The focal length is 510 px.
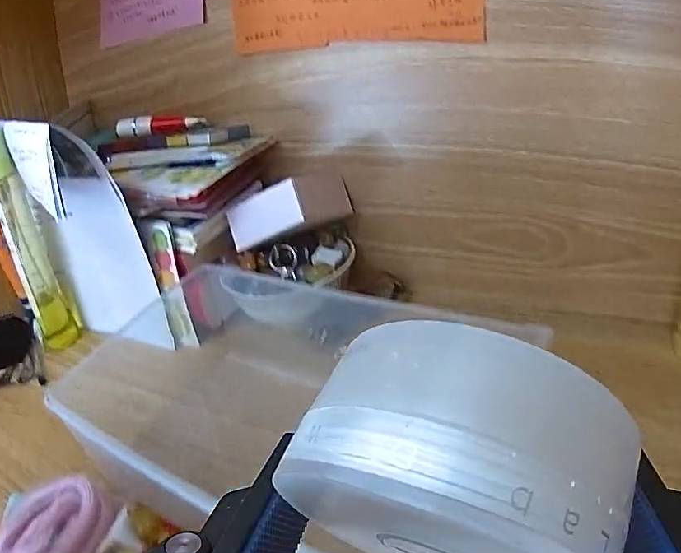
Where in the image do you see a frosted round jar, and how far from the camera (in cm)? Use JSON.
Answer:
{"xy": [464, 462], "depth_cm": 6.7}

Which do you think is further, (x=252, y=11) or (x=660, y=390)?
(x=252, y=11)

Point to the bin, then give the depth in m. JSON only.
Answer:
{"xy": [151, 413], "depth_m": 0.354}

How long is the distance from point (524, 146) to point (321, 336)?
197 mm

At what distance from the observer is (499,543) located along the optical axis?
0.064 meters

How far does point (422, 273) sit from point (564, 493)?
0.362 metres

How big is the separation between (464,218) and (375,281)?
9.7 cm

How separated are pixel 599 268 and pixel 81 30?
22.27 inches

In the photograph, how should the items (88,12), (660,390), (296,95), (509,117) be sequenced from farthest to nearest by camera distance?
(88,12) → (296,95) → (509,117) → (660,390)

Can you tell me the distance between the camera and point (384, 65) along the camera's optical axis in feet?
1.163

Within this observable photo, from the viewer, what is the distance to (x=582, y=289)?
36.5 cm

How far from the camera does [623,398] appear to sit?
0.291 metres

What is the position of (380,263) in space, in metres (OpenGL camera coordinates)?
(0.034, 0.011, -0.437)

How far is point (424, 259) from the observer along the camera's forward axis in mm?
416

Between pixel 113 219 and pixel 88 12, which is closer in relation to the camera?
pixel 113 219

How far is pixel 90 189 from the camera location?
1.200 feet

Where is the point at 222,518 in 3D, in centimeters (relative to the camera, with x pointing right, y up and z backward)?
(-2.3, -4.2, -8.2)

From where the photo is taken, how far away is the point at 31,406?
0.380 metres

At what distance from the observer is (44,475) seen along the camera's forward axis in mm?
311
